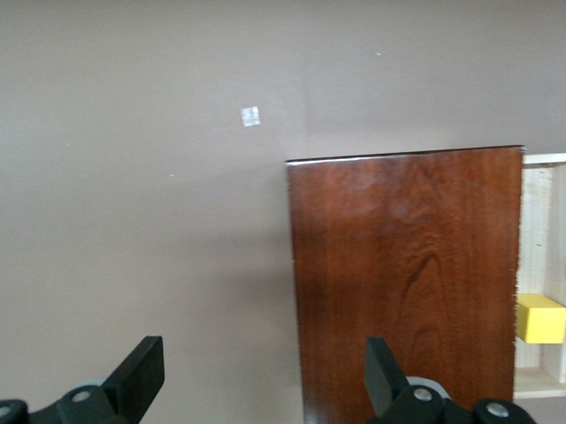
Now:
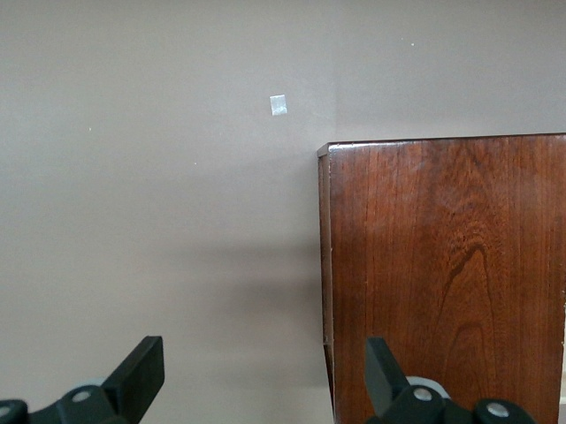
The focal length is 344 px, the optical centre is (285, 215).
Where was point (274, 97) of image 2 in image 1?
[246, 109]
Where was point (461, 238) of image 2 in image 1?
[415, 248]
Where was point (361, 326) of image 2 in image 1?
[324, 332]
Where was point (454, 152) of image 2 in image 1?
[406, 166]
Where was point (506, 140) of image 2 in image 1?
[455, 153]
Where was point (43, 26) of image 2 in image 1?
[17, 44]
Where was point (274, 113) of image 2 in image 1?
[246, 124]
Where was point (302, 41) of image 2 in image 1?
[271, 54]
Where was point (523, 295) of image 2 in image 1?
[477, 299]
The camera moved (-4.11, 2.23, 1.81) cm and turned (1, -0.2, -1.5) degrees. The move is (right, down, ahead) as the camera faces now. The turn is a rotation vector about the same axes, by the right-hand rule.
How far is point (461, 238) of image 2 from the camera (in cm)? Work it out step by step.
In image 1: (415, 248)
Lens distortion: small
Without the rotation = (415, 248) rotated by (-1, 0.2, 1.5) degrees = (416, 258)
Parallax in x = 416 - 461 = -45 px
Pixels from centre = 416 - 285 = 131 px
Depth = (focal length × move right - pixels from centre × move ahead) / parallax = (344 × (-4.11) - 131 × 1.81) / (-45) = (-1413.84 - 237.11) / (-45) = -1650.95 / (-45) = 36.7 cm
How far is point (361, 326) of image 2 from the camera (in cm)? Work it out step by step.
In image 1: (324, 332)
Lens distortion: small
Without the rotation = (324, 332) rotated by (-1, 0.2, 1.5) degrees = (322, 340)
Parallax in x = 322 - 361 = -39 px
Pixels from centre = 322 - 285 = 37 px
Depth = (focal length × move right - pixels from centre × move ahead) / parallax = (344 × (-4.11) - 37 × 1.81) / (-39) = (-1413.84 - 66.97) / (-39) = -1480.81 / (-39) = 38.0 cm
